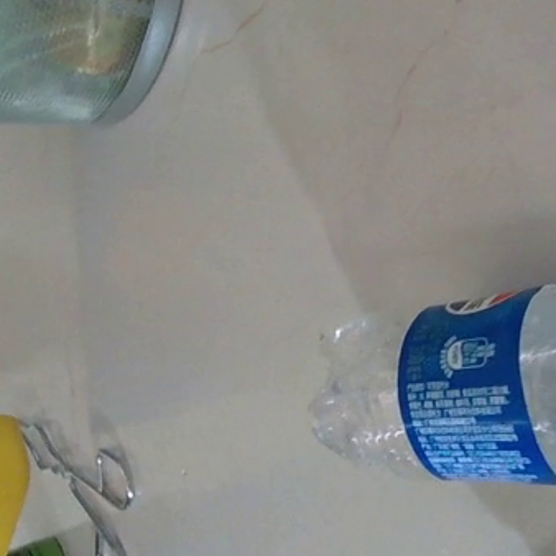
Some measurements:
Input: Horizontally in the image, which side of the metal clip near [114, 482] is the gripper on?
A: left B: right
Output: B
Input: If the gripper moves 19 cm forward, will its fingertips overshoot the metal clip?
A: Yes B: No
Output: B
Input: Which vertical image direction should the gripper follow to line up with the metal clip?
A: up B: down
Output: B
